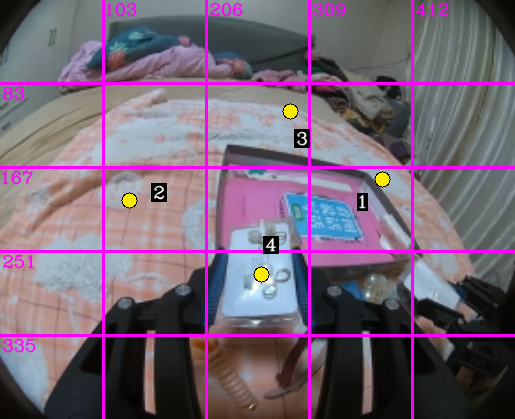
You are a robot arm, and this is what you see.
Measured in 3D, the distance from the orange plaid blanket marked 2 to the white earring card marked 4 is 0.223 meters.
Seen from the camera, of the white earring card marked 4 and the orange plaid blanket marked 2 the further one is the orange plaid blanket.
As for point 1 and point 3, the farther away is point 3.
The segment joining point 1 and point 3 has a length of 0.445 meters.
